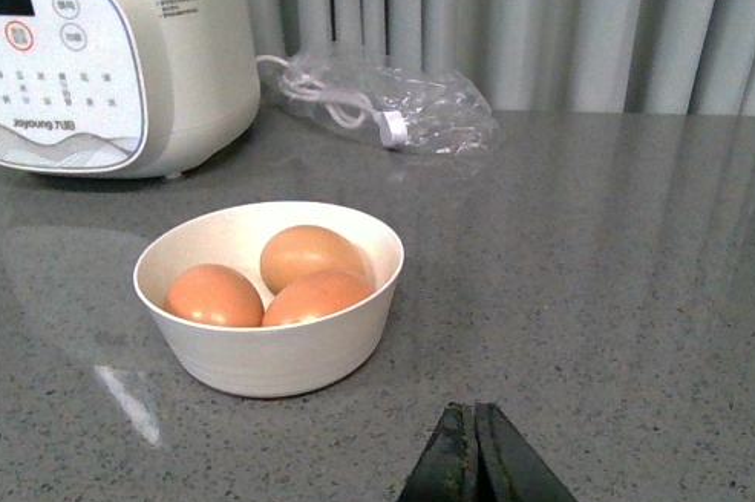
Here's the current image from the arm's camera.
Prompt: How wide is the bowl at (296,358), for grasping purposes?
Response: Approximately 4.1 inches.

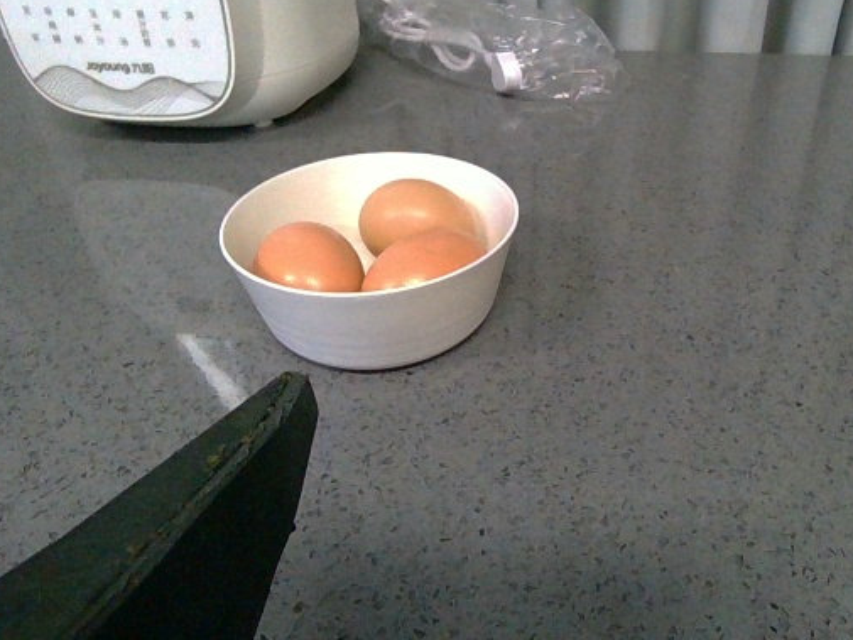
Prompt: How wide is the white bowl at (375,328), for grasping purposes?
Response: Approximately 4.0 inches.

